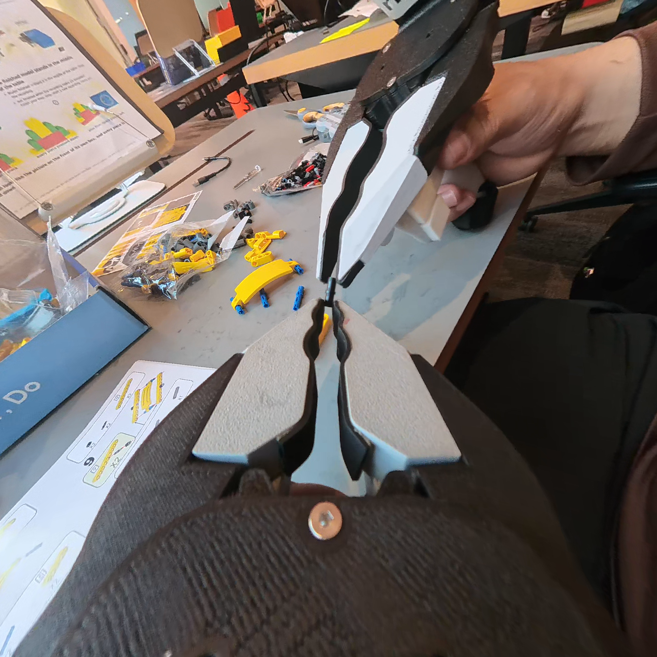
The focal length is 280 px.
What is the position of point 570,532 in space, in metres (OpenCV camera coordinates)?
(0.151, 0.127, 0.172)

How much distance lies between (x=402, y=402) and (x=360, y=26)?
2.527ft

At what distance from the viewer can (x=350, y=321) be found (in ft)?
0.37

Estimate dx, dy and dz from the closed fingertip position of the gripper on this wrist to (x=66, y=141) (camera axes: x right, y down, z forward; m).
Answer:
(-0.402, -0.271, 0.271)

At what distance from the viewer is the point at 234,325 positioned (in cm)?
23.7

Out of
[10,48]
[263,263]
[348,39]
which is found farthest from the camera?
[348,39]

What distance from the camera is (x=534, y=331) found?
0.24 m

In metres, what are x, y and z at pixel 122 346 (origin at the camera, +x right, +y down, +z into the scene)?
(-0.191, 0.016, 0.256)

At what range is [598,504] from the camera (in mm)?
173

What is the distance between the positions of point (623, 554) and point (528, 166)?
0.780ft

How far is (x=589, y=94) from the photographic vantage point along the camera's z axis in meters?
0.17

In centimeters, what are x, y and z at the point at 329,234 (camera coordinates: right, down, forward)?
(0.0, -5.2, 15.1)

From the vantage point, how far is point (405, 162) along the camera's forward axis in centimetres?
12.3

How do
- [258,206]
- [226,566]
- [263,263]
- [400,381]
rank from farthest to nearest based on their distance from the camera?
1. [258,206]
2. [263,263]
3. [400,381]
4. [226,566]

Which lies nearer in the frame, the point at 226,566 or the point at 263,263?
the point at 226,566

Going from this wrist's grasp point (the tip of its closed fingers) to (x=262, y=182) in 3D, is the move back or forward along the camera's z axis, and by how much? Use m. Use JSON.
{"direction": "forward", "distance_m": 0.268}

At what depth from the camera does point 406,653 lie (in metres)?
0.04

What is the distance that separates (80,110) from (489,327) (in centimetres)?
66.9

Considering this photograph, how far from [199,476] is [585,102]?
0.28 meters

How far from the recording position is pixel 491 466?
6.2 centimetres

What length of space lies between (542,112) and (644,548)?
0.806ft

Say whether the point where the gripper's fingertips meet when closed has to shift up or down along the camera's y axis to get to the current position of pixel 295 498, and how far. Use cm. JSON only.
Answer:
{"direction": "down", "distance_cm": 4.8}

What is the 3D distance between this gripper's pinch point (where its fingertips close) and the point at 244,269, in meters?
0.17

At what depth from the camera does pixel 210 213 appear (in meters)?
0.40

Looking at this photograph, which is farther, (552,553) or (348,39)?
(348,39)

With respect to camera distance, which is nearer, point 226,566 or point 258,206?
point 226,566

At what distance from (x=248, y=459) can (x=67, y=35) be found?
73.0 centimetres
